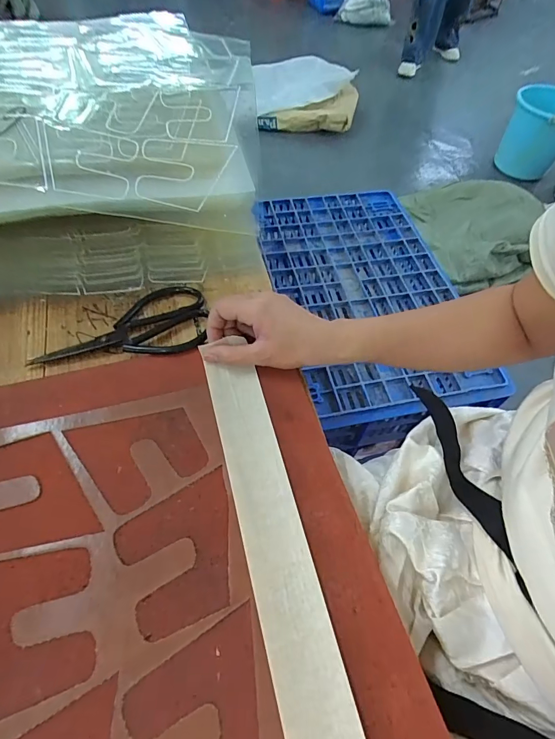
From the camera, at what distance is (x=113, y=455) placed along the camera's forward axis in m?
0.350

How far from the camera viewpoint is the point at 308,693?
0.873 feet

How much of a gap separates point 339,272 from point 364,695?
78.1 cm

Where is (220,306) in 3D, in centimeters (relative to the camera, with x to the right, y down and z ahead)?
(-5.5, -6.1, 38.3)

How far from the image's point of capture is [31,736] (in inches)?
9.69

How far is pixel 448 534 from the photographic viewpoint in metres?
0.367

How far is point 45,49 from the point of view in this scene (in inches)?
19.28

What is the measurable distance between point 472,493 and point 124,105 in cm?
55.7

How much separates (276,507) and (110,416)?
0.567 ft

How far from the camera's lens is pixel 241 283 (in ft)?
1.577

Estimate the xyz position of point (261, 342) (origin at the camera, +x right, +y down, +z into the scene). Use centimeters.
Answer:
(-1.6, -2.6, 38.6)

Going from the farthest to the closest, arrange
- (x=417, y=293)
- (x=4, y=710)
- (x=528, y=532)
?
(x=417, y=293) > (x=528, y=532) > (x=4, y=710)

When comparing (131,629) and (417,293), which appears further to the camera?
(417,293)

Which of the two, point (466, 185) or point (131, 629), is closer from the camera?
point (131, 629)

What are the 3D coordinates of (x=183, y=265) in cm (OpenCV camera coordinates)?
(-11.4, -12.7, 48.4)

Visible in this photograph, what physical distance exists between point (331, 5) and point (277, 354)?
6.994 feet

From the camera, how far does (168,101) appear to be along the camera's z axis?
0.459 metres

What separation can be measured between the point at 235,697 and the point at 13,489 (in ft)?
0.758

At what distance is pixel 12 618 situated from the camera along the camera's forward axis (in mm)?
278

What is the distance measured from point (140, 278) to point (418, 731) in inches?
18.91

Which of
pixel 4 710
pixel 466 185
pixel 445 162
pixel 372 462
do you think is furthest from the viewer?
pixel 445 162

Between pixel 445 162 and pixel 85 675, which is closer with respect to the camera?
pixel 85 675

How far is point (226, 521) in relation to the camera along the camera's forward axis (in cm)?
32.6
